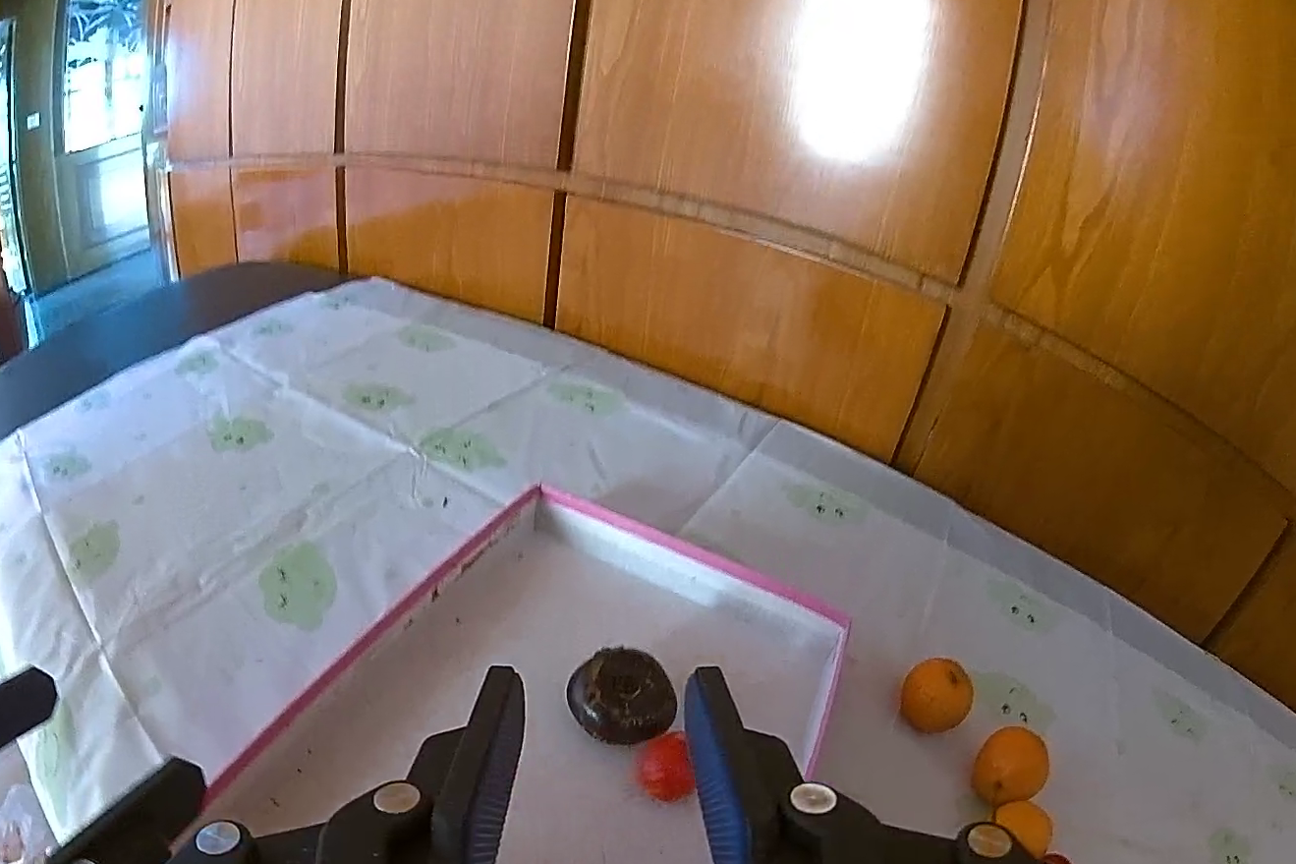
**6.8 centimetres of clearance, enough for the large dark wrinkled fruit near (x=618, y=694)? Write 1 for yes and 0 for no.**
1

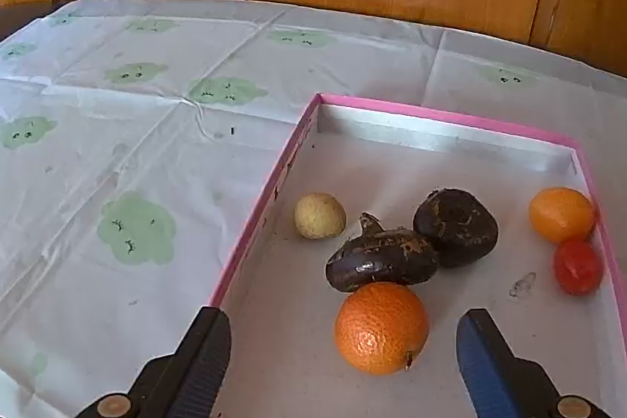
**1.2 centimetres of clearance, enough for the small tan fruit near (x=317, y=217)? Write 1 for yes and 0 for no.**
0

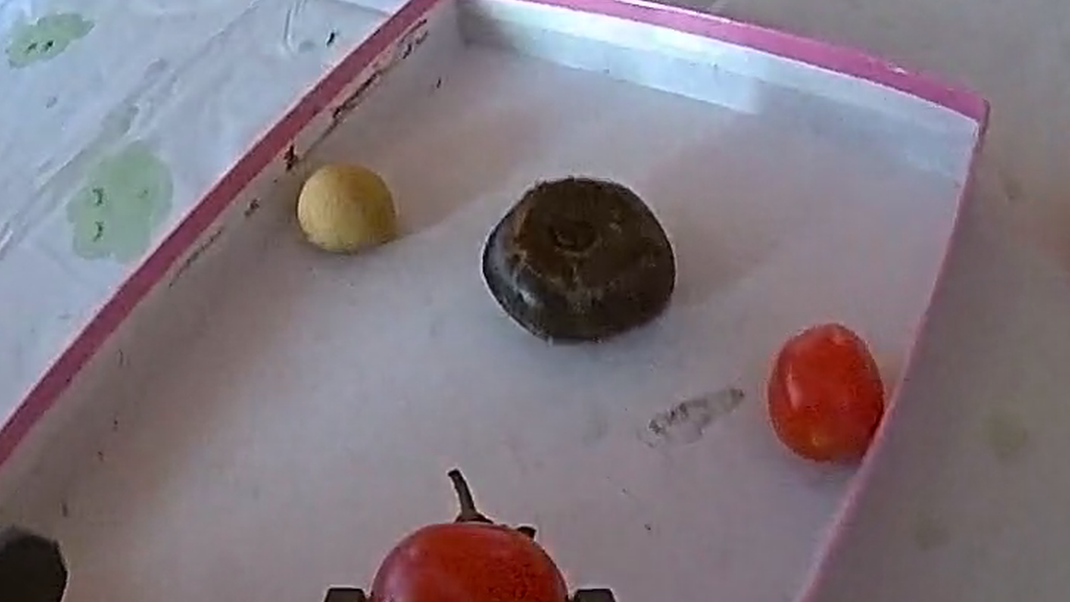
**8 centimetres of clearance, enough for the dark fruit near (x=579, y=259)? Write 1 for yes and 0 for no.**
1

